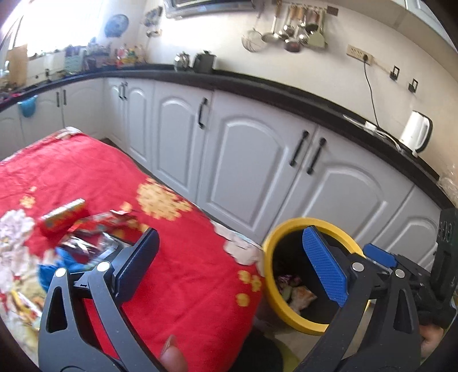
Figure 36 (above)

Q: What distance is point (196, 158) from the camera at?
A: 31.2 inches
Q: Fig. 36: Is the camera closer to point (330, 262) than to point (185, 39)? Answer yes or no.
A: yes
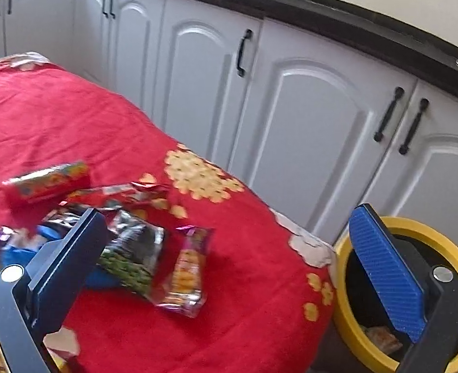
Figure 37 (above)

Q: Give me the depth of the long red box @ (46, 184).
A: 9.5 inches
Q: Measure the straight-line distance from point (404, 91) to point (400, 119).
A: 2.3 inches
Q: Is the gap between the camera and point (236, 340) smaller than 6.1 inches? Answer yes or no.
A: no
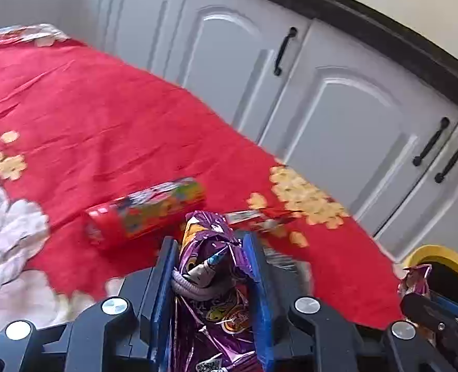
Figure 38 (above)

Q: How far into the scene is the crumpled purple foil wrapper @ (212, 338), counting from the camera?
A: 3.7 inches
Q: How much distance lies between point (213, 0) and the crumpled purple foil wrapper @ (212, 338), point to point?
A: 34.3 inches
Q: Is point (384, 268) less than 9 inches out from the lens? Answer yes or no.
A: no
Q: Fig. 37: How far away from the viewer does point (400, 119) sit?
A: 21.0 inches
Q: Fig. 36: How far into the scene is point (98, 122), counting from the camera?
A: 47.5 inches
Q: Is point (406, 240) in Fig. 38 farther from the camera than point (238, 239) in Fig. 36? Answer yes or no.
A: yes
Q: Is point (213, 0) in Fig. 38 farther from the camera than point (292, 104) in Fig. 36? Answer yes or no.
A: yes
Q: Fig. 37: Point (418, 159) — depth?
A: 21.2 inches
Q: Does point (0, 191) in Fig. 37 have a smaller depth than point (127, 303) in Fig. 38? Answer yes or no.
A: no
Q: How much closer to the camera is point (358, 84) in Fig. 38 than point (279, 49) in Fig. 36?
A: 8.3 inches
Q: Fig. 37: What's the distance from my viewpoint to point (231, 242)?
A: 10.8 inches
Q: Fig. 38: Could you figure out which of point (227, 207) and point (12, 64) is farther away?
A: point (12, 64)
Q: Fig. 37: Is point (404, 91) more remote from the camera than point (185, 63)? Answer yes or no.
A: no
